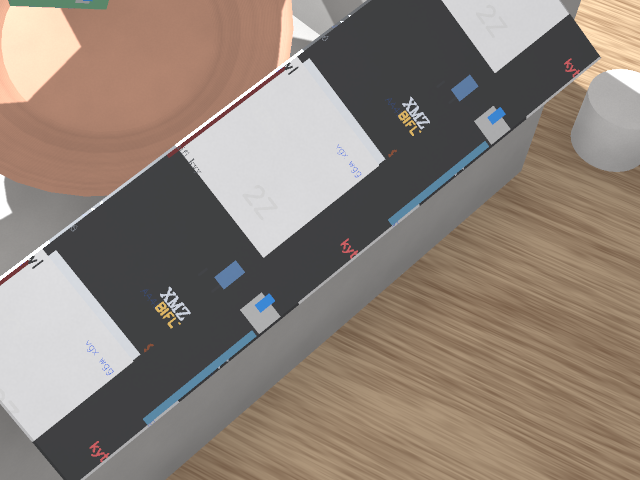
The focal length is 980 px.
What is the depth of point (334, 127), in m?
0.276
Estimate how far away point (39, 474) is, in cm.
32.4
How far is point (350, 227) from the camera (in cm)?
27.6
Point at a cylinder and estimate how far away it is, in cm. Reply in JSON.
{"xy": [610, 122], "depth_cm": 49.5}
